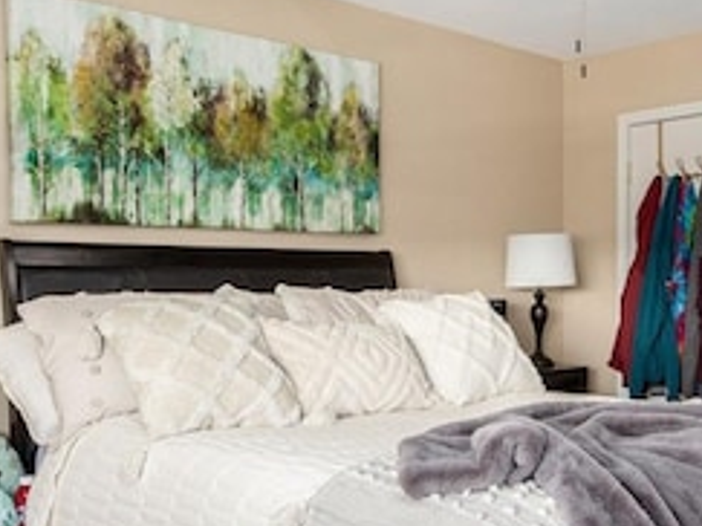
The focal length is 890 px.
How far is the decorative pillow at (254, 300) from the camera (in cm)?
304.9
